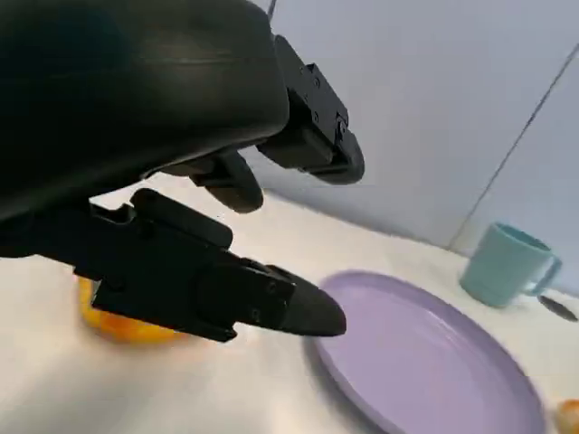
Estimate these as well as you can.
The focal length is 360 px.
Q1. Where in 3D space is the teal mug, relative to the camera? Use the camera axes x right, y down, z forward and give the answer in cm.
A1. (25.2, 5.5, 42.0)

